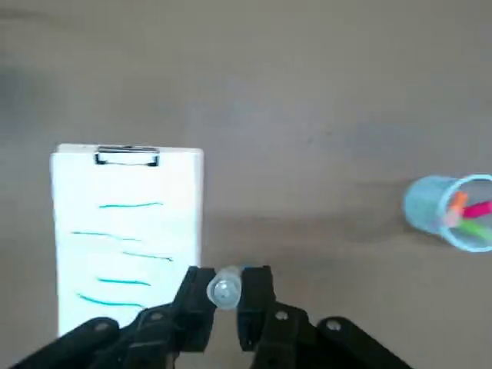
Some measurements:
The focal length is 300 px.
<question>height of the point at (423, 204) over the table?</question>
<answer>0.050 meters</answer>
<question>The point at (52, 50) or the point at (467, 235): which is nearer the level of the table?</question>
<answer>The point at (52, 50)</answer>
